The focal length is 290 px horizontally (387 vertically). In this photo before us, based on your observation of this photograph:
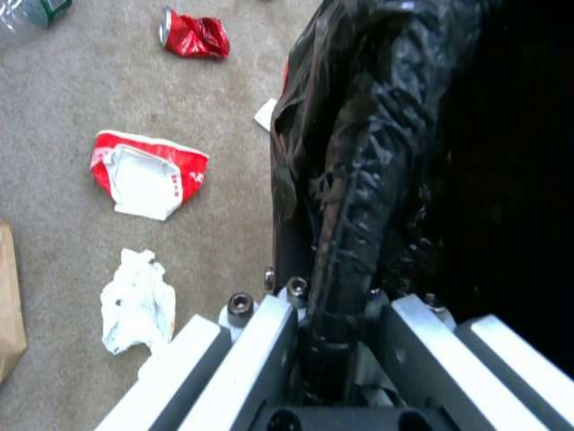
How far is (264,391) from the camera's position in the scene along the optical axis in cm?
7.5

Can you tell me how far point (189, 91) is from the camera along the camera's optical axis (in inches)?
21.17

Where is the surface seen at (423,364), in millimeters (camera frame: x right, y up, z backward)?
(37, -30, -77)

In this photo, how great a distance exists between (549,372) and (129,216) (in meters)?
0.451

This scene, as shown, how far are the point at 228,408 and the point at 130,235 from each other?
400 mm

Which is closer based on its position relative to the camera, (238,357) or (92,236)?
(238,357)

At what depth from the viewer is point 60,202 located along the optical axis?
0.392 m

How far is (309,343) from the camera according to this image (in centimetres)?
9.0

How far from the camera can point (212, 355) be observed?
80mm

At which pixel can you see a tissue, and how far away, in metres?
[137, 301], 0.370 metres

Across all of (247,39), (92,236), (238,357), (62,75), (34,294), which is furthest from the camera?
(247,39)

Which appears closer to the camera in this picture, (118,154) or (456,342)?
(456,342)

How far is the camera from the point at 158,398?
0.217ft

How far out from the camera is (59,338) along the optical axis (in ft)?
1.108

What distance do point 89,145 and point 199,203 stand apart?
0.562ft

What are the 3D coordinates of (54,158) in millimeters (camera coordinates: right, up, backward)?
(-324, 59, -410)

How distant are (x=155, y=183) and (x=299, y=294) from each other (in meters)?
0.374

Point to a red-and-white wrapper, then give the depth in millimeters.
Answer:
[146, 176], 414 millimeters

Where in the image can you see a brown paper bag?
(9, 299)

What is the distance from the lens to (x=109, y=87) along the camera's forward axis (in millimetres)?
483
